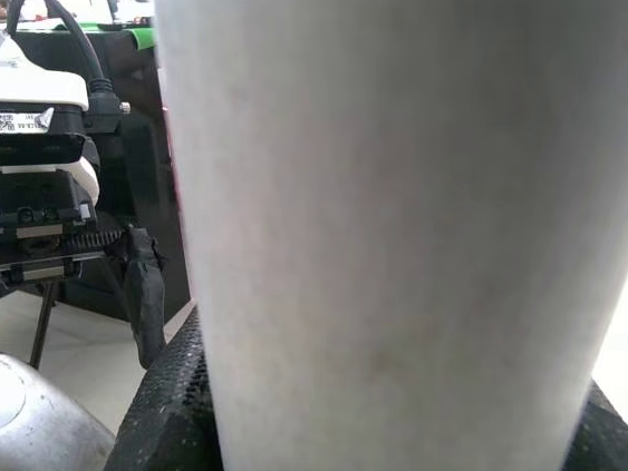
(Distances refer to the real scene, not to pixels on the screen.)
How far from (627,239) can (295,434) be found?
0.048 m

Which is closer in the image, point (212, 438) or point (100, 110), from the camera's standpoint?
point (212, 438)

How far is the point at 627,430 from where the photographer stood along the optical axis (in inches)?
2.55

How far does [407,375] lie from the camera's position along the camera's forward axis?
2.20 inches

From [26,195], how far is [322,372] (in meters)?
0.193

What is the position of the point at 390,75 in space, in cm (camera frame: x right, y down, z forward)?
(0.8, -1.6, 4.4)

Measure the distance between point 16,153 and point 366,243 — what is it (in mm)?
187

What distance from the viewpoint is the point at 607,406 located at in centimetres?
6.6

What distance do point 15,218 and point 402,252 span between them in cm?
20.0

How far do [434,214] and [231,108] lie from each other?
2.5cm

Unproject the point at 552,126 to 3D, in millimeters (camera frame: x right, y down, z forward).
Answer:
(24, -11, 45)

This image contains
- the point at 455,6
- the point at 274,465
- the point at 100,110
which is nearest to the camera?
the point at 455,6

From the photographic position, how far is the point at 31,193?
199mm

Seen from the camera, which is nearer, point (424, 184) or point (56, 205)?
point (424, 184)

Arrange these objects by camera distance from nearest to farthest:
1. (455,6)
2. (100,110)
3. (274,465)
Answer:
(455,6) → (274,465) → (100,110)

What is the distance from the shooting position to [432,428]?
5.9cm

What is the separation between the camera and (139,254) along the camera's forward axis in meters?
0.227

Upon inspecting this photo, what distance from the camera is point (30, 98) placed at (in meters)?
0.174

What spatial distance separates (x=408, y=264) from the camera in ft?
0.167

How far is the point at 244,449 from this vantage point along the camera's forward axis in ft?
0.208

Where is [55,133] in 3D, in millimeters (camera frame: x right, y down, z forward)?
(-104, -41, 180)
